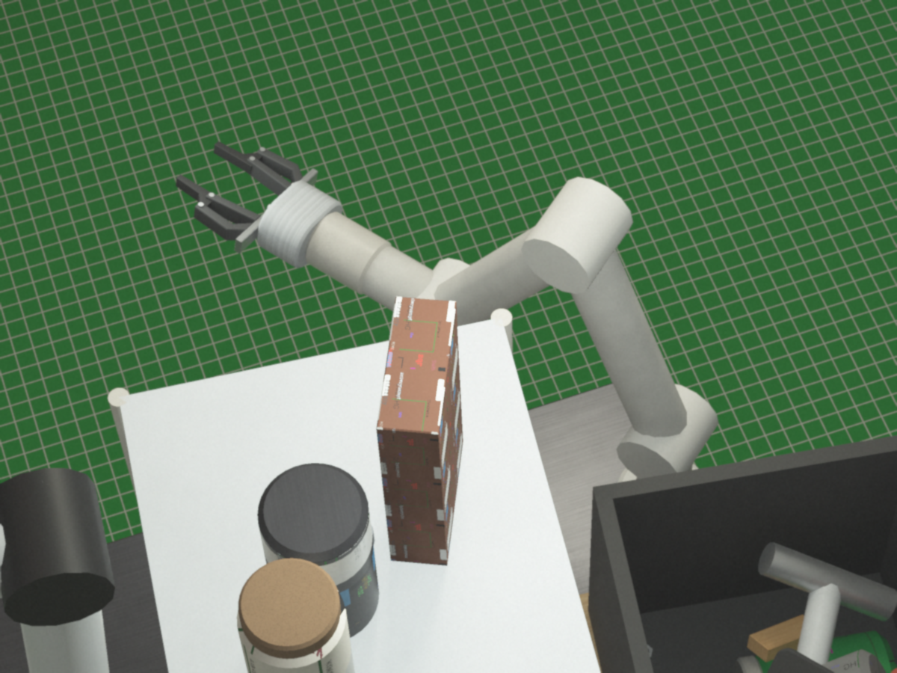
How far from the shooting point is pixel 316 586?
1445 mm

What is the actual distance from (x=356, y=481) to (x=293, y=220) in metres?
0.627

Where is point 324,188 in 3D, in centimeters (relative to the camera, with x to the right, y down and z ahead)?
(-17.0, -20.3, 351.8)

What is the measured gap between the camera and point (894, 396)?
3.321 m

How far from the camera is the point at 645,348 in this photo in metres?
1.981

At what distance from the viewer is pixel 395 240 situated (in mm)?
3470

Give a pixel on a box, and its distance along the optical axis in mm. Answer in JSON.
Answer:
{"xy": [421, 430], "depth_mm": 1472}

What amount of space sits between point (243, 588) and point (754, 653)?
2.278 ft

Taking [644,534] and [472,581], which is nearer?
[472,581]

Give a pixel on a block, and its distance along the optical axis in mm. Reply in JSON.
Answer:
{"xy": [776, 638], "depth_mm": 2029}

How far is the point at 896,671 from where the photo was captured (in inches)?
75.81

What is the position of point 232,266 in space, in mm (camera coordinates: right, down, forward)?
(-291, -94, 3456)

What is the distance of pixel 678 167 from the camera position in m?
3.519

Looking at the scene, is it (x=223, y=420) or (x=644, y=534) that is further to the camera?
(x=644, y=534)

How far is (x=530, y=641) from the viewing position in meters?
1.589

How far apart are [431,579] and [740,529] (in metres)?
0.484

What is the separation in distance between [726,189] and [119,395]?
75.52 inches

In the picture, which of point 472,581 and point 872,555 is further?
point 872,555

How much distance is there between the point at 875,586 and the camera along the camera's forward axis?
2009 mm
